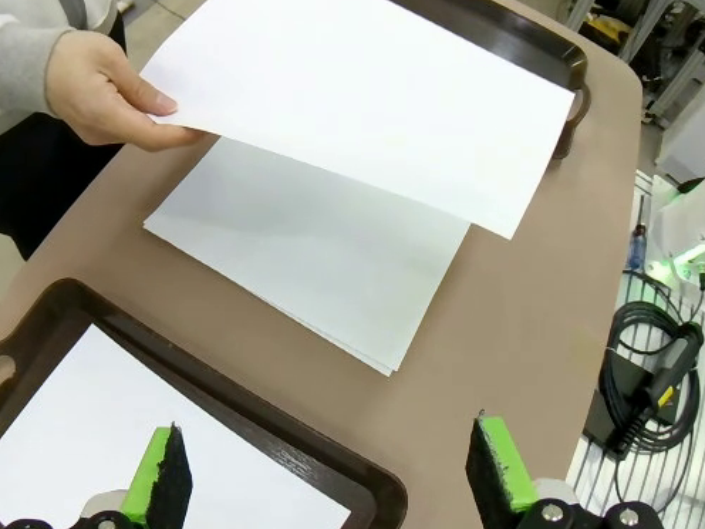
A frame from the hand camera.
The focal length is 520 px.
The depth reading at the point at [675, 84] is 1897 mm.
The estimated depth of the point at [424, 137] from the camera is 373 mm.
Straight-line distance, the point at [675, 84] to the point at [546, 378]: 2096 mm.
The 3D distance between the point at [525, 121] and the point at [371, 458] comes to 322 mm.
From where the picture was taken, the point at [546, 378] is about 511 mm away.
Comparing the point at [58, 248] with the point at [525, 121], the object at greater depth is the point at [58, 248].
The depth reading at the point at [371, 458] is 446 mm.
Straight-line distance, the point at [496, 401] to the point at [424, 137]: 275 mm.
